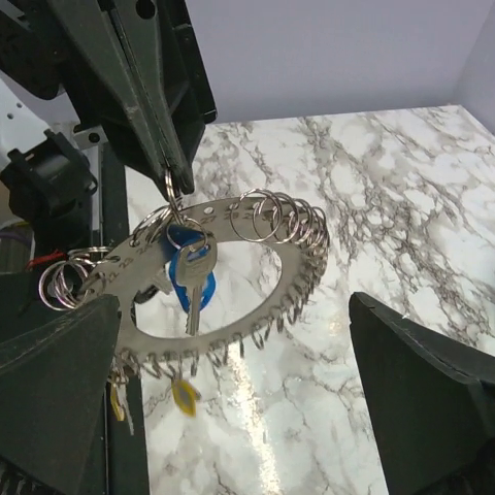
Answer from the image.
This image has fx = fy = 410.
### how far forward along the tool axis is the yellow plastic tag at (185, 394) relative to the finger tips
It's 75 mm.

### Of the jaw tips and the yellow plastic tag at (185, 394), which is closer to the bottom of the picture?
The yellow plastic tag at (185, 394) is nearer the bottom of the picture than the jaw tips.

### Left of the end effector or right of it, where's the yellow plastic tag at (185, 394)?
Pretty sure it's left.

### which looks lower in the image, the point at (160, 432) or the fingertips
In the image, the point at (160, 432) appears lower than the fingertips.

